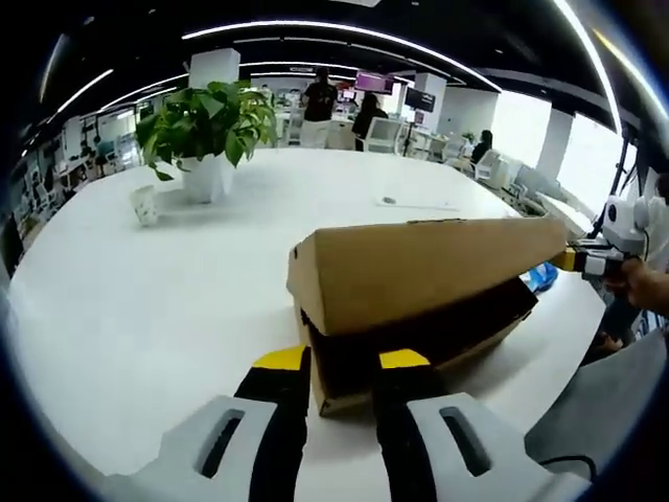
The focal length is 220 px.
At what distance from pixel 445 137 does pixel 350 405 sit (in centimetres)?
444.7

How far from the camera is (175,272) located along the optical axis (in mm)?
286

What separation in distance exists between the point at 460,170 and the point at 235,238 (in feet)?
11.91

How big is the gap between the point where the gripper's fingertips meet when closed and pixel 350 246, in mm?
61

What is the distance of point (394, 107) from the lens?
510.5 cm

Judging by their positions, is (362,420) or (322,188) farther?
(322,188)

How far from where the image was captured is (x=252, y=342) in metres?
0.23

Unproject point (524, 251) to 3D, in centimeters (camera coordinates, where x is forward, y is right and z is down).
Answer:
(14.5, 15.9, 0.2)

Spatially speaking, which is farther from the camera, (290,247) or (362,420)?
(290,247)

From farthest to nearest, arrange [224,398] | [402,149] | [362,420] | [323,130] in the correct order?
[402,149]
[323,130]
[362,420]
[224,398]

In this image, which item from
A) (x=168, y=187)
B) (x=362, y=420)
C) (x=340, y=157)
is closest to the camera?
(x=362, y=420)

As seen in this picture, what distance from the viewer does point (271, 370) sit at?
80mm

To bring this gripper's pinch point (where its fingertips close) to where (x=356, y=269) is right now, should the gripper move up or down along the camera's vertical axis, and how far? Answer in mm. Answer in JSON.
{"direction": "up", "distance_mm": 42}

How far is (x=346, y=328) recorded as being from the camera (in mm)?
80

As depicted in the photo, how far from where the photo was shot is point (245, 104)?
415 mm

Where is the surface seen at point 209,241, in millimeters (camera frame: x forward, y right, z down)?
(360, -248, -15)

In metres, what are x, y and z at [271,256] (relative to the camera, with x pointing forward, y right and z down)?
(0.351, -0.117, 0.012)

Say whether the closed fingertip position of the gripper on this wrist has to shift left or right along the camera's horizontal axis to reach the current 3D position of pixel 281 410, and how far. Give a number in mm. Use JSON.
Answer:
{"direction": "left", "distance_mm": 17}

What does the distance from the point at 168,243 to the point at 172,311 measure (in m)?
0.18

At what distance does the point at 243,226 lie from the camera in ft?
1.35

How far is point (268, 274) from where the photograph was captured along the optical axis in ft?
1.04

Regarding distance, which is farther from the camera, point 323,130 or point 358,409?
point 323,130

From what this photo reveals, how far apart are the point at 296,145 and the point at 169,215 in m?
2.76

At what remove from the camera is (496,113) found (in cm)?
390.7

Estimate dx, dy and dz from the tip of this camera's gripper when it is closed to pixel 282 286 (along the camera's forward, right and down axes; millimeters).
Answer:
(181, -83, 2)

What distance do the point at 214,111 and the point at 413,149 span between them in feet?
15.71

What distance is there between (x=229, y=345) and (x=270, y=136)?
0.49 meters
